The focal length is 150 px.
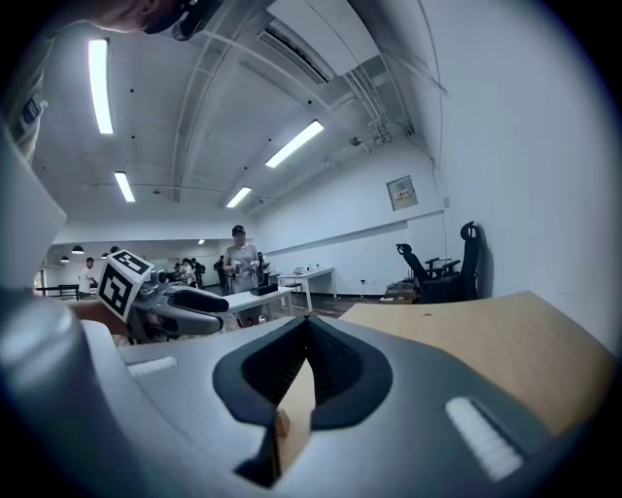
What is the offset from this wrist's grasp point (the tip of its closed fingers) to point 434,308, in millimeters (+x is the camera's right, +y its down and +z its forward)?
(617, 257, 451)

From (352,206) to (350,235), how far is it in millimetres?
597

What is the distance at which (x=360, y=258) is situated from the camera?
9.472ft

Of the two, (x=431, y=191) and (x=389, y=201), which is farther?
(x=389, y=201)

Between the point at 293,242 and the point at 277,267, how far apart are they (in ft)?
3.925

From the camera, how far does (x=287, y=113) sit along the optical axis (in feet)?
5.803

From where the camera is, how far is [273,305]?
10.427 feet

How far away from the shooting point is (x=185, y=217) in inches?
138.56

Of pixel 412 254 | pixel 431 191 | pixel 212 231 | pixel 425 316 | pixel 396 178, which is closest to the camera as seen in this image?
pixel 425 316

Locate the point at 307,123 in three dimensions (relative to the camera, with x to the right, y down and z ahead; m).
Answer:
(-0.029, -1.946, 1.959)

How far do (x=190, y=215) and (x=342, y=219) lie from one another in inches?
167.96

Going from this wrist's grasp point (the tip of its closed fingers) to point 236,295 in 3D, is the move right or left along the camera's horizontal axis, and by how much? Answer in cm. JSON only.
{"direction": "left", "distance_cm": 85.6}

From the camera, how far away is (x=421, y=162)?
74.71 inches

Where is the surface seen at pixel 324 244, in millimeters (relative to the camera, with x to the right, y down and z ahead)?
(344, -12, 3437)

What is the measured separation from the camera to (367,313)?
2.381 feet

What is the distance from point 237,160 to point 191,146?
0.988 metres

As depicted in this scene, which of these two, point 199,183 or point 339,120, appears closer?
point 339,120

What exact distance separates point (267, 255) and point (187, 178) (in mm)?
3292

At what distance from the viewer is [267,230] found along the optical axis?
472.2cm

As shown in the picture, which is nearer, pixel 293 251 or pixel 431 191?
pixel 431 191

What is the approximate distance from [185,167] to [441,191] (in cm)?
443.0

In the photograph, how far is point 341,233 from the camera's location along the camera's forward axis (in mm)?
3035

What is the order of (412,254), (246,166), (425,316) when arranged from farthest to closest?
(246,166)
(412,254)
(425,316)

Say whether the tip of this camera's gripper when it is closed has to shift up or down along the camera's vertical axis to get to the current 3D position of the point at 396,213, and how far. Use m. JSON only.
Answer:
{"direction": "up", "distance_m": 0.597}

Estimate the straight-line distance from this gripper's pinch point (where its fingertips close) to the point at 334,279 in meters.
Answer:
3.338

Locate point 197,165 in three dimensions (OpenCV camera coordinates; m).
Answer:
(-2.333, -1.657, 2.430)

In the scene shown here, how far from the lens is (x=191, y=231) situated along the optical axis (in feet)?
12.033
